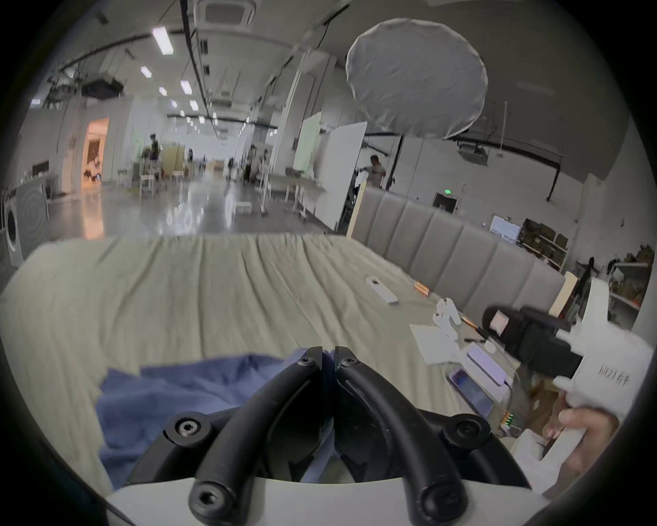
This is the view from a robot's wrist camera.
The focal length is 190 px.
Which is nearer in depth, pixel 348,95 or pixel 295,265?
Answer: pixel 295,265
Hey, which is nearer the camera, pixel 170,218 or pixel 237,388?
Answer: pixel 237,388
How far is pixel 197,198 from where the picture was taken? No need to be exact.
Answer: 254 cm
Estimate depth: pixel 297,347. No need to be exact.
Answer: 29 cm
